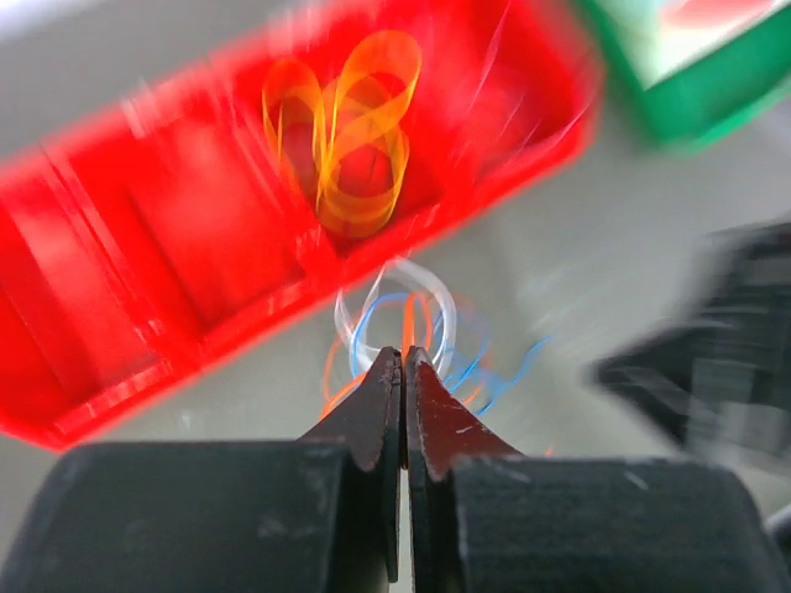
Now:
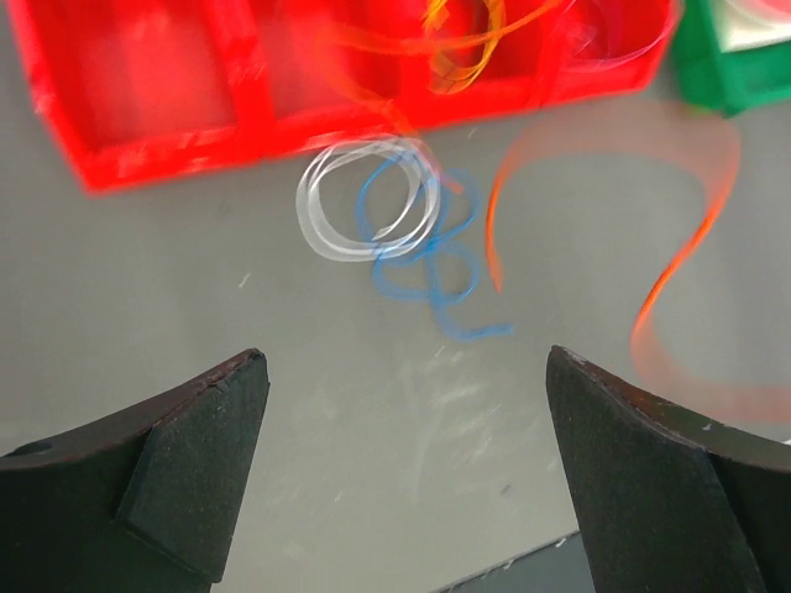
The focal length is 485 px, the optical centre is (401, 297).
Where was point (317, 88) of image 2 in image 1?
[239, 271]
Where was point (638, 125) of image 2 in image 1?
[585, 185]
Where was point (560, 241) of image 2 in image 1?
[522, 339]
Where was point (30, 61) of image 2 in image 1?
out of view
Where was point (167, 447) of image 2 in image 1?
on the gripper
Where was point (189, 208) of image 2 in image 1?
[156, 422]
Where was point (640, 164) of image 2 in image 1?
[597, 227]
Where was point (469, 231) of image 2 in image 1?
hidden
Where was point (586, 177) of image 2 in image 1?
[537, 262]
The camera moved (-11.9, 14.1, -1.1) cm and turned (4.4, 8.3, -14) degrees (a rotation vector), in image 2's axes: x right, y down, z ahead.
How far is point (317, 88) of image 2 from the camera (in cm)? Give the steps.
Match in image 1: (239, 271)
Lens distortion: small
With the camera's turn undone = (239, 271) rotated by (-4.4, -8.3, 14) degrees = (165, 258)
Parallax in y = 258 - 88 = 170 px
Pixels from centre = 258 - 297 = -39 px
Depth = (focal length * move down - pixels from centre * move ahead) / parallax = (485 * 14.1 - (-39) * (-1.1)) / 170 = (6838.5 - 42.9) / 170 = 6795.6 / 170 = 40.0 cm
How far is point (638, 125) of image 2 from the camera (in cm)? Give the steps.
Match in image 1: (585, 185)
Lens distortion: small
With the camera's turn undone = (585, 185) rotated by (-4.4, -8.3, 14) degrees = (523, 264)
Parallax in y = 264 - 125 = 139 px
Pixels from centre = 264 - 297 = -33 px
Depth = (focal length * move down - pixels from centre * move ahead) / parallax = (485 * 14.1 - (-33) * (-1.1)) / 139 = (6838.5 - 36.3) / 139 = 6802.2 / 139 = 48.9 cm
